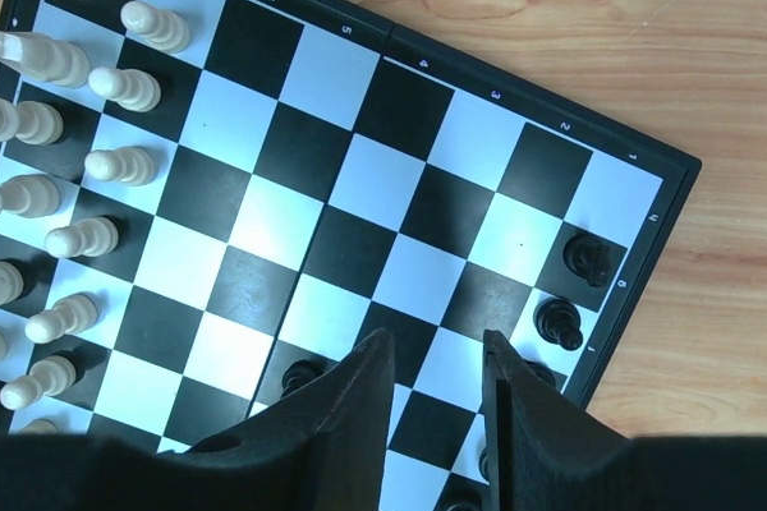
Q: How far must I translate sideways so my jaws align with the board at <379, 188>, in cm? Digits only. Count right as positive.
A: -2.8
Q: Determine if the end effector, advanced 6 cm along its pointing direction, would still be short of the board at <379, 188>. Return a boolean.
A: true
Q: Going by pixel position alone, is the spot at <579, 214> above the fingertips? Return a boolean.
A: true
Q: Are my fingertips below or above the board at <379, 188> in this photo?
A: below
